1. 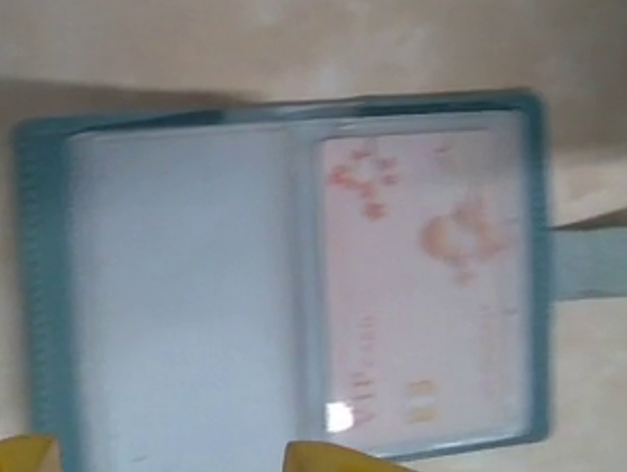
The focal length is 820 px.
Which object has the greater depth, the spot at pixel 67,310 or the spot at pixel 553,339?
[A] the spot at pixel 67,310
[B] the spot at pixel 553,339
B
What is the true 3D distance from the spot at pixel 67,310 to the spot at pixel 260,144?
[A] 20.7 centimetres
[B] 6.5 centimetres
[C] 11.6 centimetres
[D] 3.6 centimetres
B
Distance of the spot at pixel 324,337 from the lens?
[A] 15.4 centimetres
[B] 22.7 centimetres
B
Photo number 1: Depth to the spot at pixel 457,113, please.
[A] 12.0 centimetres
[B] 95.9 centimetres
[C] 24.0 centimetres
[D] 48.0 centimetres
C
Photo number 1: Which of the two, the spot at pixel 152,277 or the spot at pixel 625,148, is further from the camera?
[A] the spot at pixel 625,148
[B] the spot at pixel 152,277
A
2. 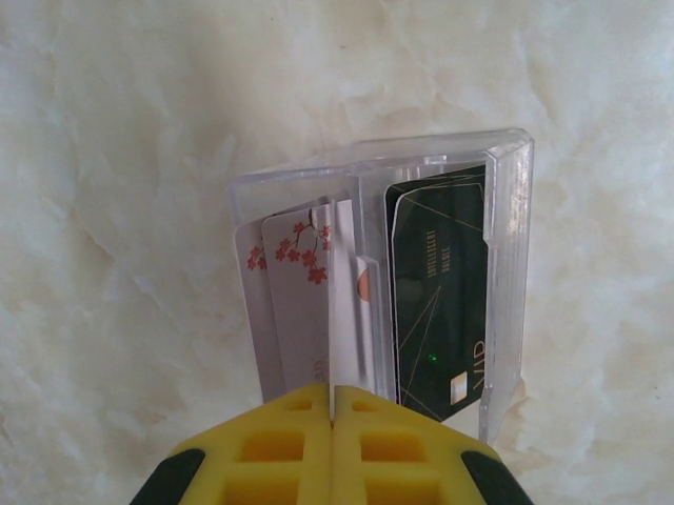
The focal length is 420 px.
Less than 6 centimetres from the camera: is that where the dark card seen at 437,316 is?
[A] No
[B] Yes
A
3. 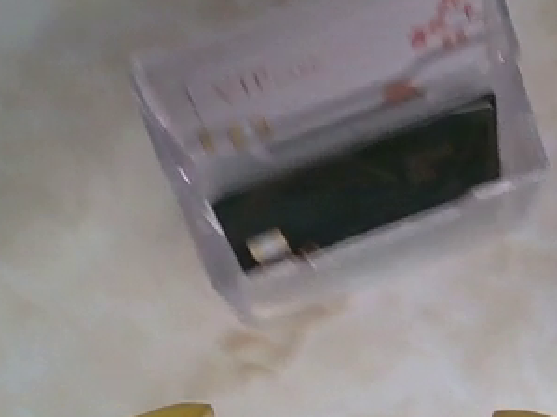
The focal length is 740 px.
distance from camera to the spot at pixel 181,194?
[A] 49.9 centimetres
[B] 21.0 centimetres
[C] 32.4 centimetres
B
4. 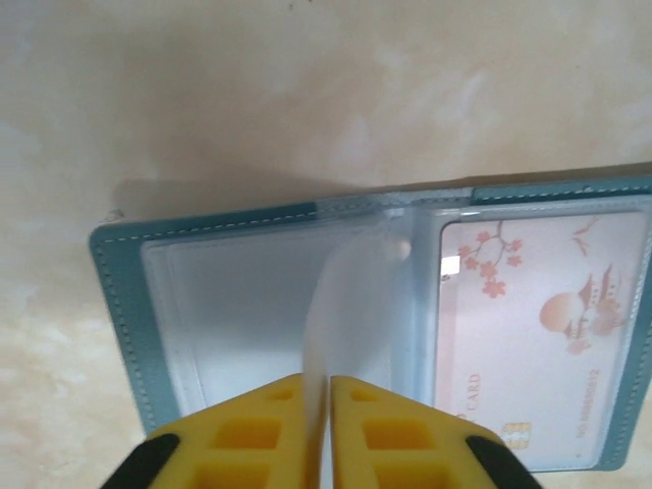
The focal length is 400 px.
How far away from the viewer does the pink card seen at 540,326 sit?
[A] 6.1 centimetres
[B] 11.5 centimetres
B
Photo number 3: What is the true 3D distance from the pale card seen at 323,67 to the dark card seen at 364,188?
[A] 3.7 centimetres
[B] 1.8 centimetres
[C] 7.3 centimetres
A
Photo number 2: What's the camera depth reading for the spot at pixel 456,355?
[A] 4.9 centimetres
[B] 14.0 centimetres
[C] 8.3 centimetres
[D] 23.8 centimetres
B
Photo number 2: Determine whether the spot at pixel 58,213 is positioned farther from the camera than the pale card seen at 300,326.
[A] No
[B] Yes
B
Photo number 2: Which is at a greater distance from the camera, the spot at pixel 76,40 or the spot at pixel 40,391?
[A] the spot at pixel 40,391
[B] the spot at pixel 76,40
A
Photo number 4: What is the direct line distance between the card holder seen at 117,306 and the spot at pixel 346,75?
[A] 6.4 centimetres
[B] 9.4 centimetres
B
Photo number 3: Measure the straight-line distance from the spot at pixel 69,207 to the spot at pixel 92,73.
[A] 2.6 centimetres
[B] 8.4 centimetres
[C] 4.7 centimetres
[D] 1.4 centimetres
C
